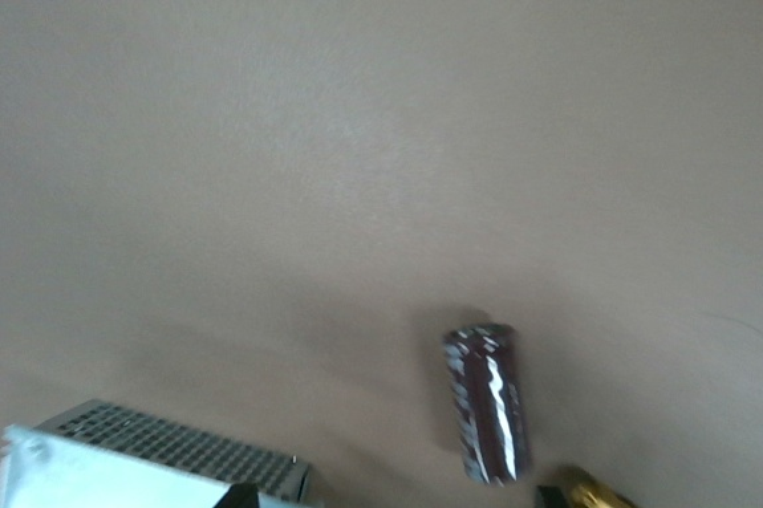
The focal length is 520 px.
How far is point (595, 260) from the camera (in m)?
0.222
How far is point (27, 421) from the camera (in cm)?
24.0
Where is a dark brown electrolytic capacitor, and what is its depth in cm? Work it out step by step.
Position in the image: (479, 350)
Edge pixels: (477, 326), (497, 483)
Span in the image = √((497 − 477)² + (483 − 326)²) = 158 px
Physical span ≈ 6.6 cm
Distance from the camera = focal length × physical span / span in the image = 520 × 6.6 / 158 = 21.7 cm
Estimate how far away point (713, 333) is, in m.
0.226
